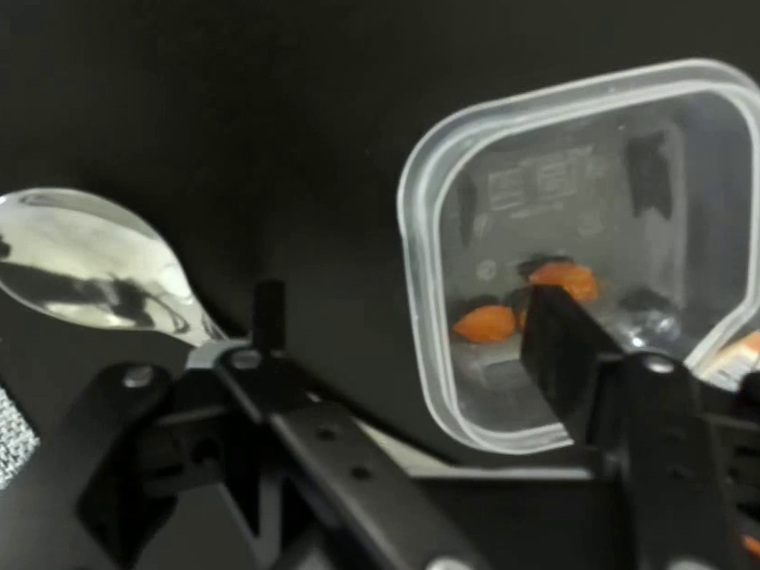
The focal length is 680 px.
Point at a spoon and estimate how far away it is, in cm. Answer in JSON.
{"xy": [76, 258], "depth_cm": 16.1}
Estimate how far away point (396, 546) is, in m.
0.072
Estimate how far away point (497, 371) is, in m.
0.196
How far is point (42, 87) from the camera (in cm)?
16.3
